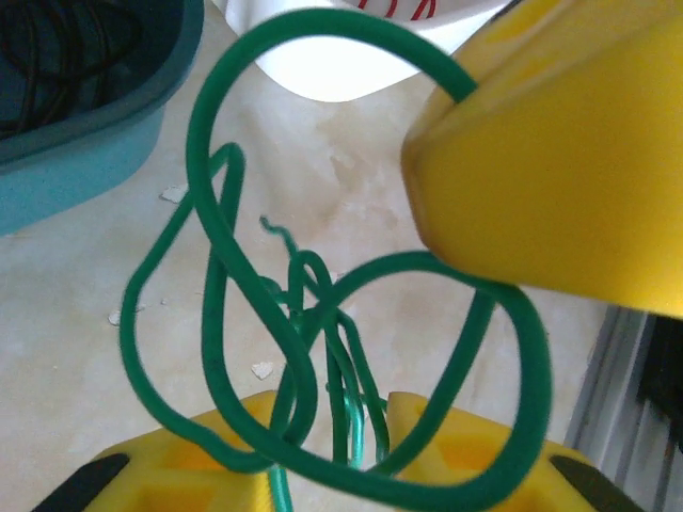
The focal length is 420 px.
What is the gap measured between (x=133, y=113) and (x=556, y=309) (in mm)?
224

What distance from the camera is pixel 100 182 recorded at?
0.136 m

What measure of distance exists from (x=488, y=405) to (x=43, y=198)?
0.195m

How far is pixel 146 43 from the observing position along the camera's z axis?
0.497 ft

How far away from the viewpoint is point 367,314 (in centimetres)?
18.5

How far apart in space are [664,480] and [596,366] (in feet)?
0.234

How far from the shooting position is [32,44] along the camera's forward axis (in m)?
0.147

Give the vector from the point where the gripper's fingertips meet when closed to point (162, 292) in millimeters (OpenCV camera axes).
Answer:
(-65, -22, 62)

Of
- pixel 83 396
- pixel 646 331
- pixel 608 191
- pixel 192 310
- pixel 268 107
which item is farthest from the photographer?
pixel 646 331

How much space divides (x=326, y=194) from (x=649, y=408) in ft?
0.734

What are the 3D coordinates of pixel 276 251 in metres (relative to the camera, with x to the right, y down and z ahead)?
(-0.024, -0.004, 0.178)

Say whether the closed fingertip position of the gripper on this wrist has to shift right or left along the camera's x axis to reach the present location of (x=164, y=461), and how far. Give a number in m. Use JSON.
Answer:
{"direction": "left", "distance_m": 0.027}

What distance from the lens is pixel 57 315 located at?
14.1 centimetres

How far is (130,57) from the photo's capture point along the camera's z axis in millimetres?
164

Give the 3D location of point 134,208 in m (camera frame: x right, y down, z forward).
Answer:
(-0.076, -0.020, 0.160)

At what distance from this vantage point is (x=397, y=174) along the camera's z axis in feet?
0.702

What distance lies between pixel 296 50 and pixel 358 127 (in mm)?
55

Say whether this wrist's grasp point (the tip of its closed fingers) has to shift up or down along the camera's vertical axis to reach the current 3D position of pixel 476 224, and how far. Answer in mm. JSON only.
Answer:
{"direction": "up", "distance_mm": 38}

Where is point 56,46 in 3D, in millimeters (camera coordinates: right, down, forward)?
(-108, -83, 161)

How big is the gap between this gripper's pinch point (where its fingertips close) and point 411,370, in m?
0.100

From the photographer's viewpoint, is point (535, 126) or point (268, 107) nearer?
point (535, 126)

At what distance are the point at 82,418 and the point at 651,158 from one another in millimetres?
160

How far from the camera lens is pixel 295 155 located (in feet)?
0.635

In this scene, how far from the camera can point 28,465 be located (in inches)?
5.00

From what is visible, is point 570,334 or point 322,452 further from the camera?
point 570,334

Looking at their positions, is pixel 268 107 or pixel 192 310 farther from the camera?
pixel 268 107

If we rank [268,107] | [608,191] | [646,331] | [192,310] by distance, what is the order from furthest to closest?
[646,331] → [268,107] → [192,310] → [608,191]
